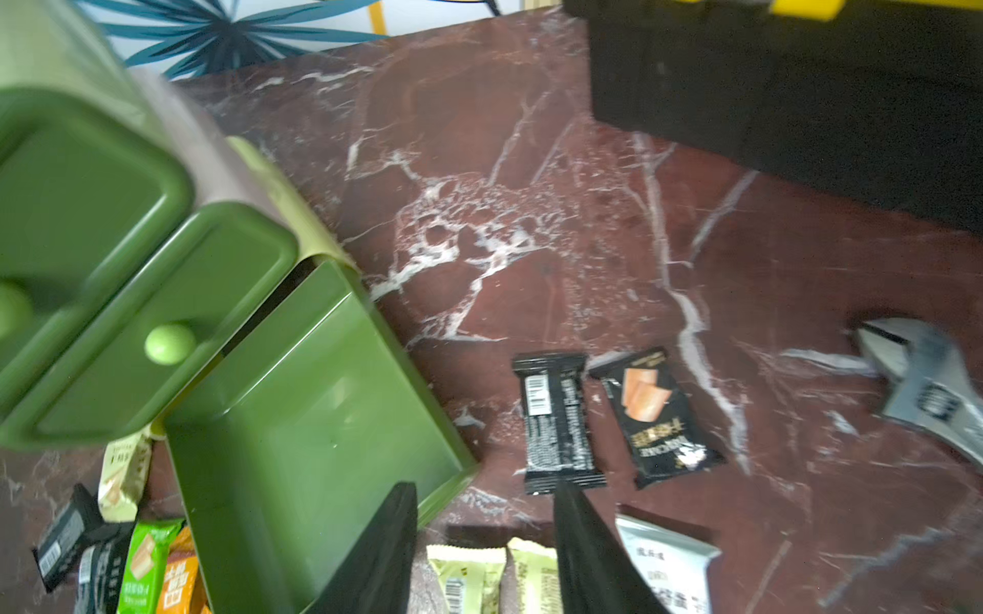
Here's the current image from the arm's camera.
Determine the displacement, expressed in the gripper frame, that brings the fingertips to the pale yellow packet near column 469, row 570.
left: 0.010 metres, down: 0.157 metres, forward: 0.065 metres
you're the gripper. is the black packet near column 667, row 446 less than 0.09 metres from your fingertips? Reply YES or NO.
NO
Where is the green knob near column 169, row 346 left-right relative to the gripper fingers, and how far?
left: 0.203 metres
how far is the green knob near column 169, row 346 in front of gripper along the direction its pointing
0.122 metres
